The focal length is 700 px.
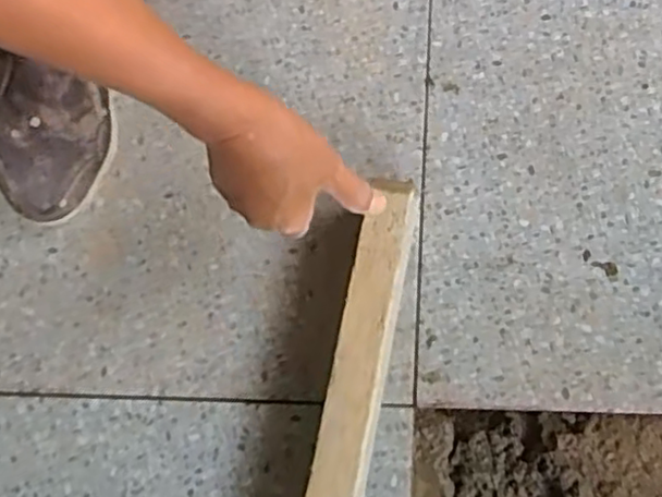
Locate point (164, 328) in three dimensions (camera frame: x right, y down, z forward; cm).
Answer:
(-14.1, 6.6, 66.8)

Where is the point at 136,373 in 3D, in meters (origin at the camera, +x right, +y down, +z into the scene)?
(-0.162, 0.103, 0.667)

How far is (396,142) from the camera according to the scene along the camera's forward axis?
653 millimetres

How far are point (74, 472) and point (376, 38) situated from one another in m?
0.463

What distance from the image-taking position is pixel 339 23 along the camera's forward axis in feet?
2.238

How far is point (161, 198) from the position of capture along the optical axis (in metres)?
0.688

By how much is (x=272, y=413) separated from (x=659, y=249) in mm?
367

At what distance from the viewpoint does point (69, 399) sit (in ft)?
2.212

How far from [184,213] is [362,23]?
24.8 centimetres

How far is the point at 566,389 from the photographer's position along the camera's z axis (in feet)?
1.947

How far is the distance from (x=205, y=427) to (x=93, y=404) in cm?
10.0

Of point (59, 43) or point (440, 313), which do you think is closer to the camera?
point (59, 43)

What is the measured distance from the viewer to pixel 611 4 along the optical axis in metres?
0.627

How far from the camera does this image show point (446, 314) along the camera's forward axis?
2.044 ft

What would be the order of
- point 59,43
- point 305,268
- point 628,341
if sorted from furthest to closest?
point 305,268 → point 628,341 → point 59,43

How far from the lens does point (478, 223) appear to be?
0.629 m

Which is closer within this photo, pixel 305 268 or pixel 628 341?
pixel 628 341

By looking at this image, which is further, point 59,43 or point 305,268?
point 305,268

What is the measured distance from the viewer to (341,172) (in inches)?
20.70

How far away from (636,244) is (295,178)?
1.035 feet

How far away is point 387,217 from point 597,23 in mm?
288

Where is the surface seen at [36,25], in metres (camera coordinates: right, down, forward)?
(-0.142, -0.111, 0.360)

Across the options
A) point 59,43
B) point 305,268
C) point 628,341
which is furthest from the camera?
point 305,268
